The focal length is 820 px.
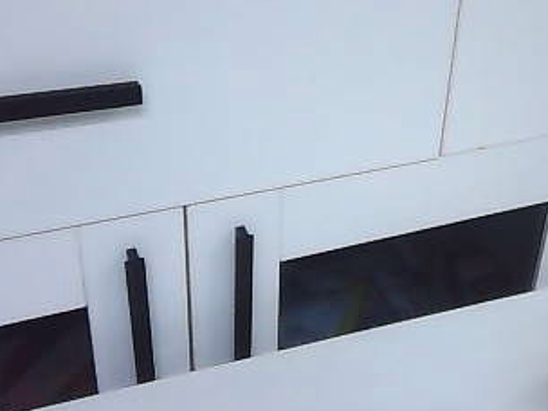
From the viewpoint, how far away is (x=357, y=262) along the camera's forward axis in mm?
676

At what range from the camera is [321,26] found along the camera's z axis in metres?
0.54

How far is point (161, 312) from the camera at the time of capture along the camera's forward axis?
63.5 cm

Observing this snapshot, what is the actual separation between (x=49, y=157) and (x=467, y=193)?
33.0cm

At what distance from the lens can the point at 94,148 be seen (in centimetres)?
53.8

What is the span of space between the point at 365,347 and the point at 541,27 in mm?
280

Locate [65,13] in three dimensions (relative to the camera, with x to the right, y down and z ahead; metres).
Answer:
(-0.118, -0.110, 0.482)

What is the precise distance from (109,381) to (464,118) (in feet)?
1.10

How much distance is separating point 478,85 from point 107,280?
0.30m

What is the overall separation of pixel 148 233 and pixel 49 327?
3.79 inches

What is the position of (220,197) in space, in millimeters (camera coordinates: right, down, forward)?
(-37, -6, 591)

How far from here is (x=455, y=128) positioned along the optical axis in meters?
0.62

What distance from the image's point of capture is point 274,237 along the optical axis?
2.061ft

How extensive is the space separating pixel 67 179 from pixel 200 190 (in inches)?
3.46

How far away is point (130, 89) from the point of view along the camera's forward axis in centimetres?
50.8

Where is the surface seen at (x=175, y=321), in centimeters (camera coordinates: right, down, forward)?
(-7.2, 8.6, 64.4)

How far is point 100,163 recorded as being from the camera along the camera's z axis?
0.55m

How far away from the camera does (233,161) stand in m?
0.58
